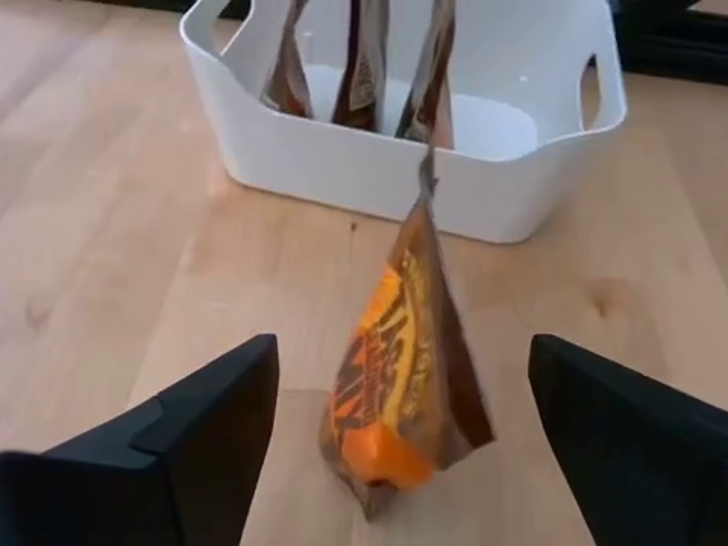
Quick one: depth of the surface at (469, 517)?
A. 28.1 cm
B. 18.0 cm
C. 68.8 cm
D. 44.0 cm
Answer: B.
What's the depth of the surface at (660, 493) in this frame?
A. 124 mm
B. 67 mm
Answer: B.
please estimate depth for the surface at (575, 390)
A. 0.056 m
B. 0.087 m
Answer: B.
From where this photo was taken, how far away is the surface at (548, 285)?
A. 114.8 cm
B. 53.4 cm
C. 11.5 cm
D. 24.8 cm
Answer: D.
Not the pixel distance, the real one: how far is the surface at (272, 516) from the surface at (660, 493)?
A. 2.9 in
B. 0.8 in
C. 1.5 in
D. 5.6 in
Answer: D.
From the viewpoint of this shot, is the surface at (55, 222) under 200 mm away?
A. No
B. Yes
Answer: A.
